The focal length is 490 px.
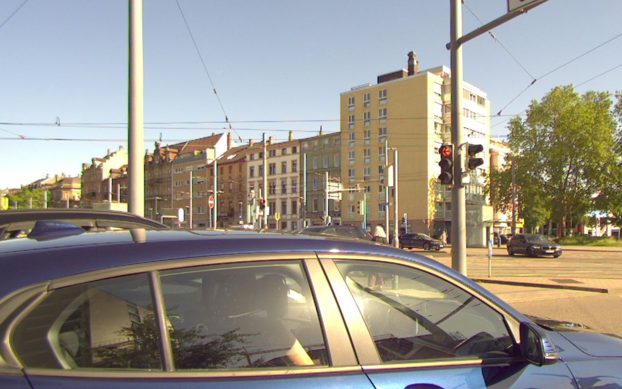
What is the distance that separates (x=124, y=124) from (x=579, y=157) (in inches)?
2483

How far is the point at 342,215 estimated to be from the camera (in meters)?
77.4

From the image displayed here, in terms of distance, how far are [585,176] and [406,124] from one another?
940 inches

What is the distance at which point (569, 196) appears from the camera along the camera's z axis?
62047 mm

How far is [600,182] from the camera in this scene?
63.0 meters

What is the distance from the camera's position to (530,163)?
63.4m

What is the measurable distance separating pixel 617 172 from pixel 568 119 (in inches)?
795

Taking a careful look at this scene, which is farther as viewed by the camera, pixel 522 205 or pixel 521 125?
pixel 521 125

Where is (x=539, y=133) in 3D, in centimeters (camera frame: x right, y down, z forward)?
(3076, -788, 6623)

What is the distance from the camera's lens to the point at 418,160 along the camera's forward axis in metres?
68.5

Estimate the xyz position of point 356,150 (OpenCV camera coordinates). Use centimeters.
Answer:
(711, -651, 7613)

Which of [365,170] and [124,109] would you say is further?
[365,170]

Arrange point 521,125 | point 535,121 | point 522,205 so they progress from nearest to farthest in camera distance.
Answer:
point 522,205, point 535,121, point 521,125

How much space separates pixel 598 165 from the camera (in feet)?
199

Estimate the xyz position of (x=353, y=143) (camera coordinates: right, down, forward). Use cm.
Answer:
(671, -751, 7660)

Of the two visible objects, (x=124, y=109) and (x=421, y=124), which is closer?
(x=124, y=109)

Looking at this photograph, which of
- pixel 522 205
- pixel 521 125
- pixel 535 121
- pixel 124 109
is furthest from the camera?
pixel 521 125

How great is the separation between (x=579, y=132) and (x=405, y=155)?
869 inches

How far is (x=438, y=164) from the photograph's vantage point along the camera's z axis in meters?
10.3

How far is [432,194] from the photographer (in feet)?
226

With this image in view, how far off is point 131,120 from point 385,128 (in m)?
66.0

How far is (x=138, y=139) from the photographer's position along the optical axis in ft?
28.9

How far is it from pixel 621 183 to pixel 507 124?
16.4m
